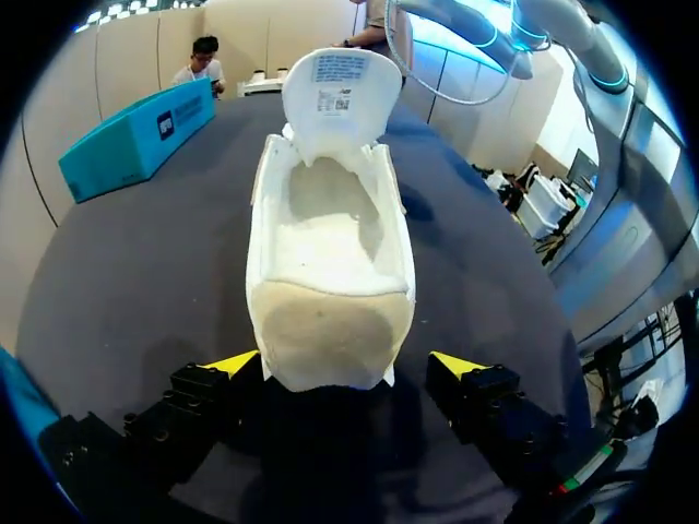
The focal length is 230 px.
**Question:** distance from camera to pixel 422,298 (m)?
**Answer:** Approx. 0.202 meters

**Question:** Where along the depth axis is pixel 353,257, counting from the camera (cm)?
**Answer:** Approx. 16.9 centimeters

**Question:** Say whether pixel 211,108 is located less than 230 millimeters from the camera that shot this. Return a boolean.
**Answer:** False

